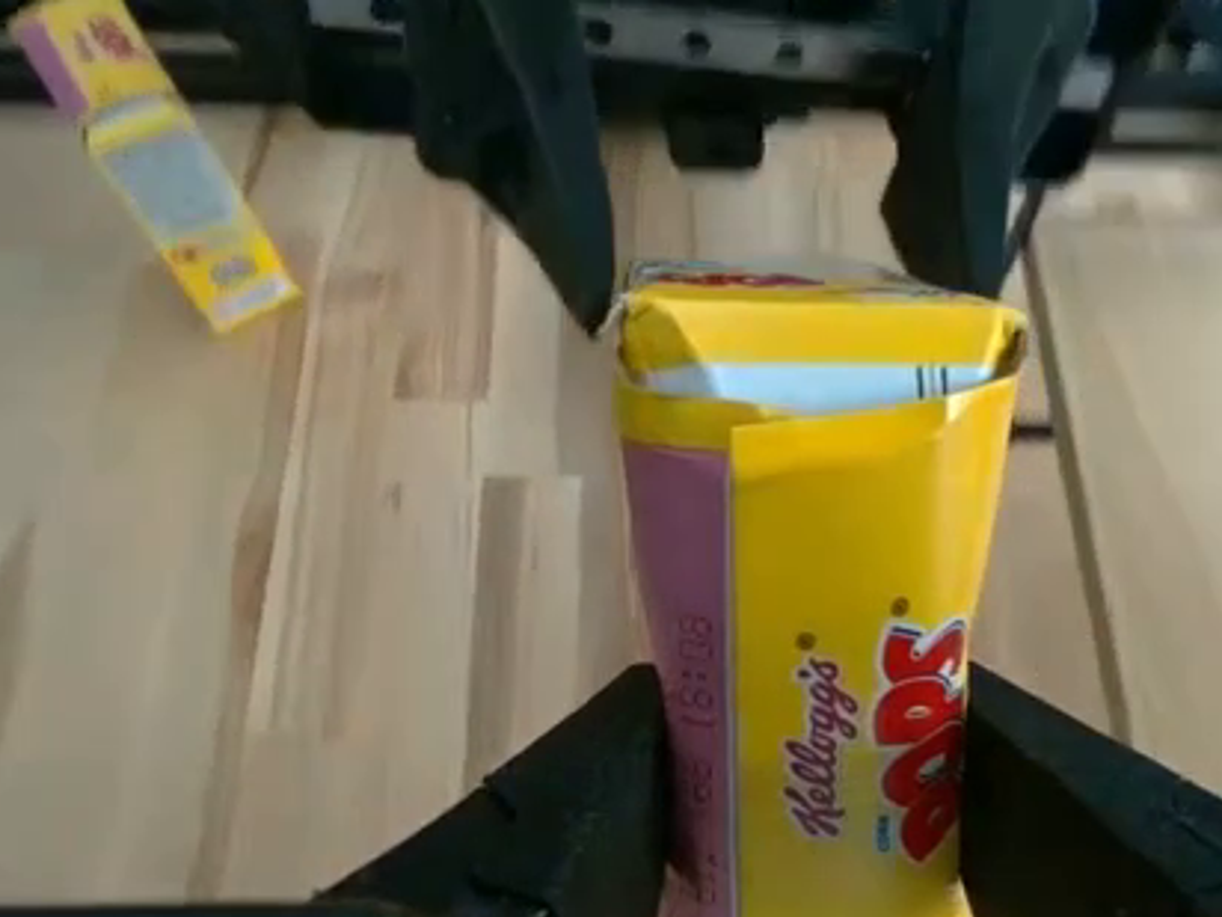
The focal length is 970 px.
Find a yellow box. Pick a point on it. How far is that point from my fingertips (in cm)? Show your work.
Where the fingertips would meet: at (817, 699), depth ~ 10.9 cm
Yellow box: at (155, 132), depth ~ 35.2 cm
Ahead = object depth - fingertip depth = 35.2 - 10.9 = 24.3 cm
Right of the fingertips ~ -22.1 cm
Down from the fingertips ~ -16.7 cm
Total distance = sqrt(ahead**2 + right**2 + down**2) = sqrt(24.3**2 + (-22.1)**2 + (-16.7)**2) = 36.8 cm
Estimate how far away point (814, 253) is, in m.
0.492
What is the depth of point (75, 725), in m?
0.382
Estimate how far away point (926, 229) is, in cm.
18.9
